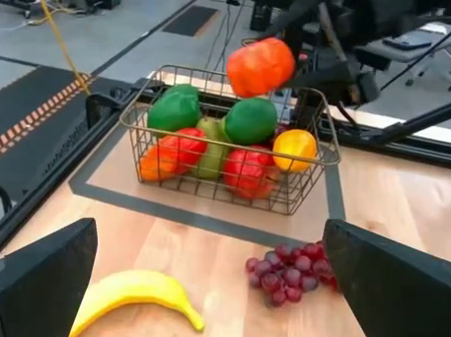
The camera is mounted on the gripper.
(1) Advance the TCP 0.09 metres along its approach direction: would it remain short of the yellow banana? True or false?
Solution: true
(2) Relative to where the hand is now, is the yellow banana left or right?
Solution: left
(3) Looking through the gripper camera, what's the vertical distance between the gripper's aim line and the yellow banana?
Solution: down: 0.163 metres
